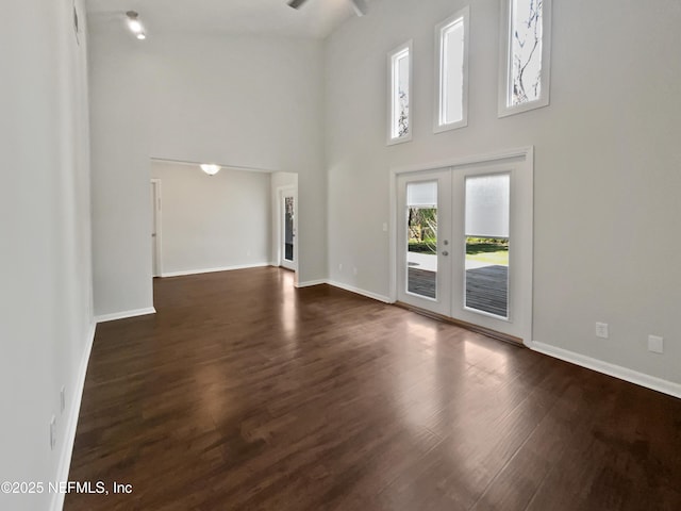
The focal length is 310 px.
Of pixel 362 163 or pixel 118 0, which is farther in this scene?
pixel 362 163

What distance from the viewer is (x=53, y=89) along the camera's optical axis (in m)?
1.86

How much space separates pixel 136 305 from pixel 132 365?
181cm

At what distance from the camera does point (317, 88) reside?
6.29m

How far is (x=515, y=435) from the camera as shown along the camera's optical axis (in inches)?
79.9

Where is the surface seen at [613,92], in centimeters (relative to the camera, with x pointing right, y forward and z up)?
(239, 274, 143)

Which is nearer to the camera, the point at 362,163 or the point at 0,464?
the point at 0,464

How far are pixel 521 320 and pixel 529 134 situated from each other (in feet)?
6.61

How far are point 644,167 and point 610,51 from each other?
1076 mm

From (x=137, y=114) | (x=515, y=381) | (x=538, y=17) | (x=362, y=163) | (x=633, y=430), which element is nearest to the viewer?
(x=633, y=430)

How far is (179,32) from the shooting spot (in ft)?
15.3

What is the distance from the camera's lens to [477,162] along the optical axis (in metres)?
3.82

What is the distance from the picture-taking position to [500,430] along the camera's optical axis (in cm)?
208

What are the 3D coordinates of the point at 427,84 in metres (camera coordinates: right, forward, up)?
(1.21, 4.38, 2.38)

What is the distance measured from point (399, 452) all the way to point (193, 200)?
23.9ft

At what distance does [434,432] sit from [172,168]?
7.46 metres

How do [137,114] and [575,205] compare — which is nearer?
[575,205]

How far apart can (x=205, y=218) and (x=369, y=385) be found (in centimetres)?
653

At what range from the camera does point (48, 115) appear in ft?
5.56

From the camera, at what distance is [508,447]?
1927 mm

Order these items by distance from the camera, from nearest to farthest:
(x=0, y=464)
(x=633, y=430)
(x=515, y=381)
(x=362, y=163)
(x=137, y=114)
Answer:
1. (x=0, y=464)
2. (x=633, y=430)
3. (x=515, y=381)
4. (x=137, y=114)
5. (x=362, y=163)

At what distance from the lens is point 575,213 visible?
302 cm

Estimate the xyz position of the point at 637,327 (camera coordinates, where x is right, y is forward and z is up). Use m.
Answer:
(2.57, 2.70, -0.62)
